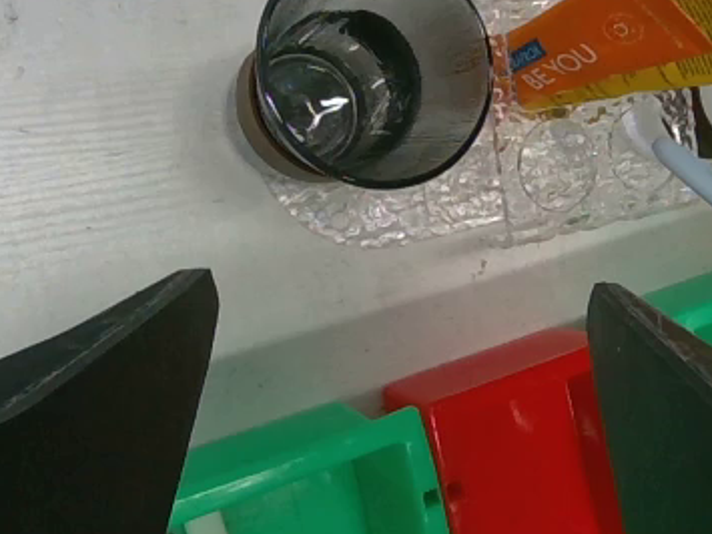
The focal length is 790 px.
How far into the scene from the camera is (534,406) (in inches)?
15.88

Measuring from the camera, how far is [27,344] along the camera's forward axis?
0.330 m

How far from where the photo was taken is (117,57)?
1.103 ft

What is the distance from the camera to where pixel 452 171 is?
38.7 centimetres

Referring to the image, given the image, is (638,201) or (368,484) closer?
(368,484)

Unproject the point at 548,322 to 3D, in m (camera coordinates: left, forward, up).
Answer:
(-0.101, 0.408, -0.029)

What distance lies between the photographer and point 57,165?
330 mm

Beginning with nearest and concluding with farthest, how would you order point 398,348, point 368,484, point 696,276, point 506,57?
point 506,57 → point 368,484 → point 398,348 → point 696,276

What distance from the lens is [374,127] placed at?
0.336 metres

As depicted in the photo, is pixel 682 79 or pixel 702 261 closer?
pixel 682 79

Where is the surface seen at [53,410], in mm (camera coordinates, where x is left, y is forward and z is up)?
(34, 93, -16)

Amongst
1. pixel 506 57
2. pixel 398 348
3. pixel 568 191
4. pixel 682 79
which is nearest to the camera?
pixel 682 79

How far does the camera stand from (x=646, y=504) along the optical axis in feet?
0.360

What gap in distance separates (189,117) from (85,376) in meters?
0.261

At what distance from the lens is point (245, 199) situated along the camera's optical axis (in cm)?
35.6

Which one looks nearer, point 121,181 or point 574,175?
point 121,181

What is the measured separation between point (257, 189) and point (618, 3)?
17.7 centimetres

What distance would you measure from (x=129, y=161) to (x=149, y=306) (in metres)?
0.226

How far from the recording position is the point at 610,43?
26.8 cm

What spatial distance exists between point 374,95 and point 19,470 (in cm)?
27.1

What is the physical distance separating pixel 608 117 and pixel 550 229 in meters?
0.072

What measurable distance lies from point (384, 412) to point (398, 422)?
0.266ft

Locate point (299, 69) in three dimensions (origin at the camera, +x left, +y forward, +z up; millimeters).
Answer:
(25, 347, 88)
